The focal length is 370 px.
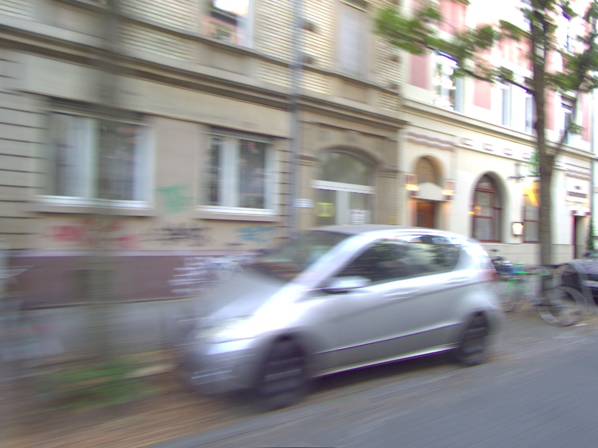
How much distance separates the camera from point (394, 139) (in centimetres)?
1012

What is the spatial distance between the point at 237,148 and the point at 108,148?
208 inches

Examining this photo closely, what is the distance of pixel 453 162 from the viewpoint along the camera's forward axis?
1153 cm

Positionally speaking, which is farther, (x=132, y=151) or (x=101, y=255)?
(x=132, y=151)

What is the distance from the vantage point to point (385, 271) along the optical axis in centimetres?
403

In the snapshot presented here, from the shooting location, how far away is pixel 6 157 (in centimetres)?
590

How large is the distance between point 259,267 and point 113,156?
1690 mm

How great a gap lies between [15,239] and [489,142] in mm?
13175

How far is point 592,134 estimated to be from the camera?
16.5 metres

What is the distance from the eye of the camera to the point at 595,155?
54.2 feet

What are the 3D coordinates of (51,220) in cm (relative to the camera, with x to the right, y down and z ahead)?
(-416, -5, 621)

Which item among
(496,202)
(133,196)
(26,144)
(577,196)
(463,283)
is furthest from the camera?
(577,196)

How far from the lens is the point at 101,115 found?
128 inches

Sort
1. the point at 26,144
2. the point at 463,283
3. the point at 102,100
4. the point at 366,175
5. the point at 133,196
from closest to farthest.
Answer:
the point at 102,100
the point at 463,283
the point at 26,144
the point at 133,196
the point at 366,175

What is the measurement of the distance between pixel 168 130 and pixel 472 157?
956 cm

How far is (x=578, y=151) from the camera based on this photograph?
15680 mm

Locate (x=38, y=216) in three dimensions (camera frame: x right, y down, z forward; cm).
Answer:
(-433, -12, 612)

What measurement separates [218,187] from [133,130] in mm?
2015

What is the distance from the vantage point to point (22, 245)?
5.98 m

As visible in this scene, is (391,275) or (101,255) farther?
(391,275)

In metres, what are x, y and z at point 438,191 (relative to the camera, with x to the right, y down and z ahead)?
(4.26, -0.95, 11.22)

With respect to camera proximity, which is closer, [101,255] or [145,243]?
[101,255]

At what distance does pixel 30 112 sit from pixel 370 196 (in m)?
7.61
